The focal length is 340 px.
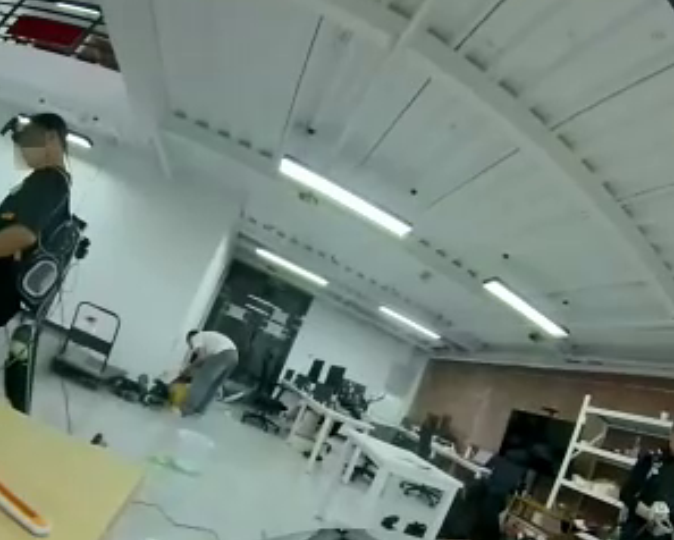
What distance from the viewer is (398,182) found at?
10.517 feet

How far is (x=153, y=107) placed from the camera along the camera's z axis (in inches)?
123.62

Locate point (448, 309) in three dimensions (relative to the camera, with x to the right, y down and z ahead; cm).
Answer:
(160.6, 53.2, 488.4)

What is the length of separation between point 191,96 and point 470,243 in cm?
306.2

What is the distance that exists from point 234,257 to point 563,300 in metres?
4.234

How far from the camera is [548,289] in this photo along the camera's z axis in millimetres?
3462

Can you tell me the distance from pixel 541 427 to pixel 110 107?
6634 mm

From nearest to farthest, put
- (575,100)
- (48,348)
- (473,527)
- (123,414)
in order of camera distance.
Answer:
(575,100)
(473,527)
(123,414)
(48,348)

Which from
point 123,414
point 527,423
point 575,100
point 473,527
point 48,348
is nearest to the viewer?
point 575,100

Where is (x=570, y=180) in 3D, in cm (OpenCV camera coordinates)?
(140.8, -61.3, 195.5)

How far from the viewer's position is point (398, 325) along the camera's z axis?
4855 millimetres

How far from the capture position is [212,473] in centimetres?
227.7

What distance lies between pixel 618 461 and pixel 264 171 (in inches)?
186.67

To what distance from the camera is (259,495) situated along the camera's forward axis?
7.176 ft

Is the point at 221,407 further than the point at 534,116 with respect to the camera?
Yes

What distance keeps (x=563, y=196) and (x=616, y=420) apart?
2.566m

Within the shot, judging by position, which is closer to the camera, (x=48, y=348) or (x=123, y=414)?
(x=123, y=414)

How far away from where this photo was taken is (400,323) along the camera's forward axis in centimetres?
486.1

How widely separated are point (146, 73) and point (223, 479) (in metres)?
3.443

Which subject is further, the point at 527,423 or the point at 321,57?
the point at 527,423

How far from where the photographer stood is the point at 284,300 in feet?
15.720

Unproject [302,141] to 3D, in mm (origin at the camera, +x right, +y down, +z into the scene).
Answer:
(-304, -1184, 3231)

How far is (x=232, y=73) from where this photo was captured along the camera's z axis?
107.95 inches
